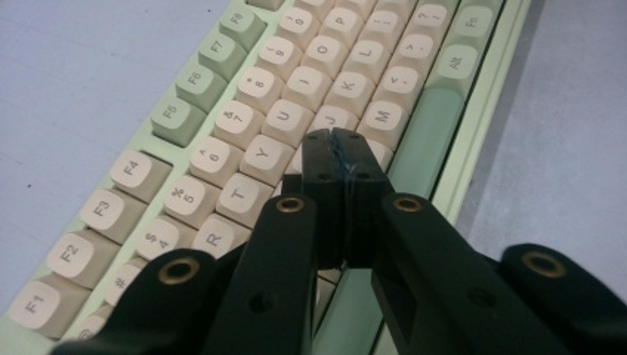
(1) How far away from the viewer does the surface at [219, 116] sit?
Solution: 0.135 m.
(2) Distance of the surface at [76, 92] from the lens?
Solution: 0.211 m.
(3) what is distance of the surface at [153, 67] to the camera
Solution: 0.207 m.
(4) From the camera's viewpoint, is the surface at [258, 332] closer in than the surface at [129, 77]?
Solution: Yes.
(5) what depth is the surface at [442, 127] at
Solution: 0.123 m.
